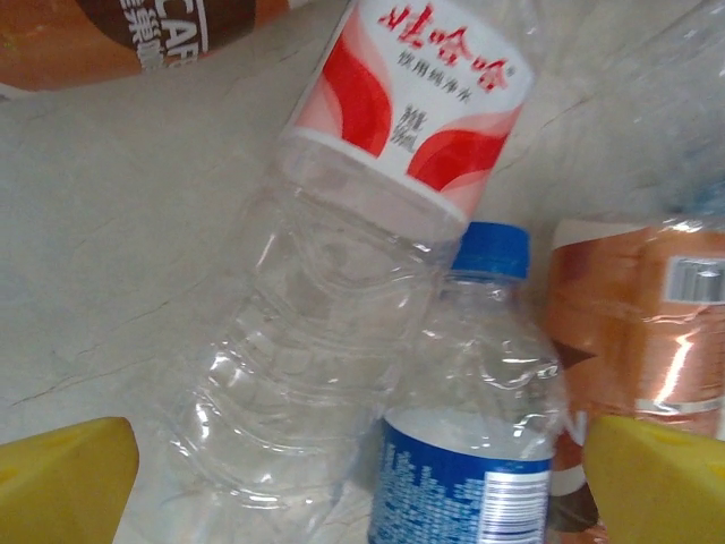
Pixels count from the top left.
Input: After going 2.5 inches forward, am I still short of the blue-capped bottle?
Output: No
Input: Looking at the image, is the blue-capped bottle situated on the gripper's left or right?
Output: right
